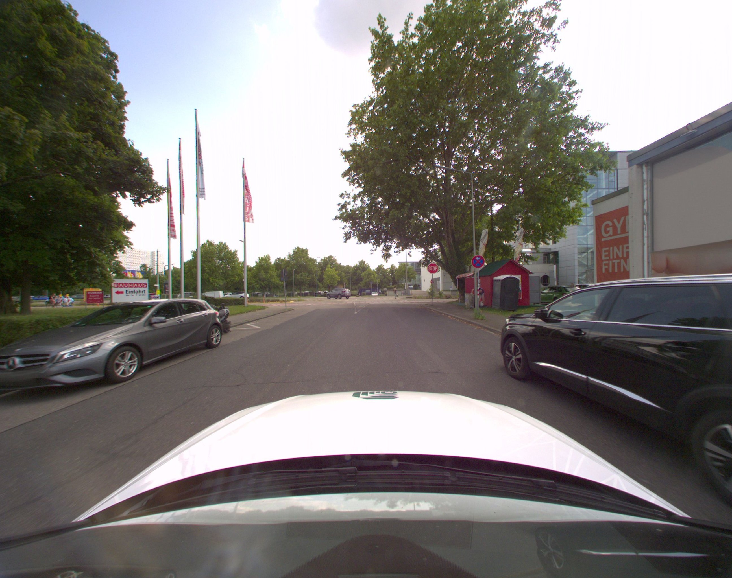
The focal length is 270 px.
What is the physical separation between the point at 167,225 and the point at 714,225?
30.8 m

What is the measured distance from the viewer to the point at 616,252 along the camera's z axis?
15314 mm

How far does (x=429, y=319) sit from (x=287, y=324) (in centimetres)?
653

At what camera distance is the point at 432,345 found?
7.28 metres

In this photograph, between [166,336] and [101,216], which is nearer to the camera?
[166,336]

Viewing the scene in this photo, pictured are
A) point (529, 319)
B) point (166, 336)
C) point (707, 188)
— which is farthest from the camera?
point (707, 188)

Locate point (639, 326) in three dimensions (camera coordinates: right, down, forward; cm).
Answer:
(257, 37, 262)

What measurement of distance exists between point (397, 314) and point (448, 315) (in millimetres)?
2783

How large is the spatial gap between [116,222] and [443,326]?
1818cm

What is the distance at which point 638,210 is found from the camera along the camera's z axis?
11860 mm

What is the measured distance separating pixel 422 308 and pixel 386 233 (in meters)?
9.92

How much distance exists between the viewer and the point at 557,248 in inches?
2338

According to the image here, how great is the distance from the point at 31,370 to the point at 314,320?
963cm

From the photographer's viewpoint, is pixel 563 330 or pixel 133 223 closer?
pixel 563 330

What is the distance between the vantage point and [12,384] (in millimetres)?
4144

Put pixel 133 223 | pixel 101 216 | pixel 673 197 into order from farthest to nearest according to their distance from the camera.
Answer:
pixel 133 223
pixel 101 216
pixel 673 197

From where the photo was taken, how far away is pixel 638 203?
11.8 meters

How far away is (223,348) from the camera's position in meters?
7.58

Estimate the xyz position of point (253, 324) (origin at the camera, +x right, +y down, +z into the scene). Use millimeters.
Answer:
(-5616, 1737, 13098)

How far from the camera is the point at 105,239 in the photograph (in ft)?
47.3

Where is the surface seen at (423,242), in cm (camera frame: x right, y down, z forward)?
(530, -446, 2753)

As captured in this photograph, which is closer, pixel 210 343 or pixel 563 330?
pixel 563 330

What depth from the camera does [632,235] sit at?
1203 centimetres
